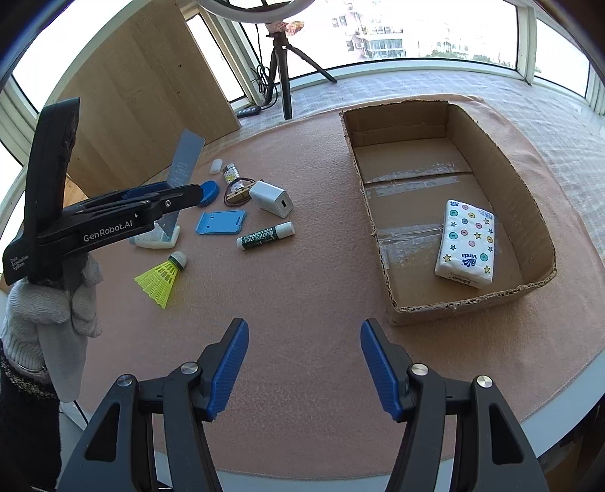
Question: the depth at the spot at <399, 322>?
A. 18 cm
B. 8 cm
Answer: A

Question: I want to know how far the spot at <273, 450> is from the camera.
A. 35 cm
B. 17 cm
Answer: B

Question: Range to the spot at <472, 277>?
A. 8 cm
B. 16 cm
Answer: B

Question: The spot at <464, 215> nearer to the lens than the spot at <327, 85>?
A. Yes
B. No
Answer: A

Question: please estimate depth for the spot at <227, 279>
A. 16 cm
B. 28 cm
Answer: B

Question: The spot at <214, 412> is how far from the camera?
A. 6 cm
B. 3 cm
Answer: A

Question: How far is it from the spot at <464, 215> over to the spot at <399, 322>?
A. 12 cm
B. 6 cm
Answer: A

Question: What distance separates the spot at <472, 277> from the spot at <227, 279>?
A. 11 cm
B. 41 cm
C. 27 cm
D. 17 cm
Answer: C

